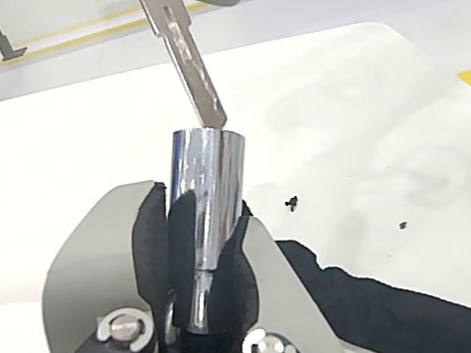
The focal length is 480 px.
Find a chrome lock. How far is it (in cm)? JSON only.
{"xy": [202, 194], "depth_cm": 12.2}
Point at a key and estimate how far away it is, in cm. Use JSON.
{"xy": [189, 59], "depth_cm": 13.1}
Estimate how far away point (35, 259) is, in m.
0.282
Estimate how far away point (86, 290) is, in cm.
10.2
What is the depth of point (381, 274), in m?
0.267
